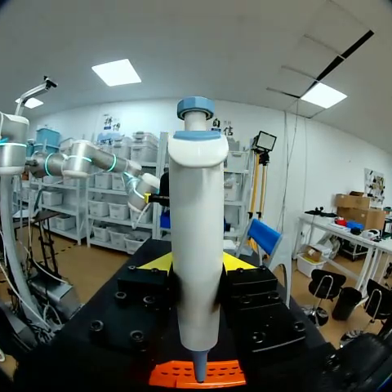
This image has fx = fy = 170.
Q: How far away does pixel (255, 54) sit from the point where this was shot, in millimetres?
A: 1334 mm
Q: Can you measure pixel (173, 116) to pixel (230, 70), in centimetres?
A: 127.6 cm
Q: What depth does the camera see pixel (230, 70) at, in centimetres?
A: 175.6 cm
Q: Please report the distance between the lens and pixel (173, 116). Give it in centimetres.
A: 269.3 cm
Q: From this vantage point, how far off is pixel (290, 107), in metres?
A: 2.421 m
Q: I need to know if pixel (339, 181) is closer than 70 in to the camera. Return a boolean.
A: false
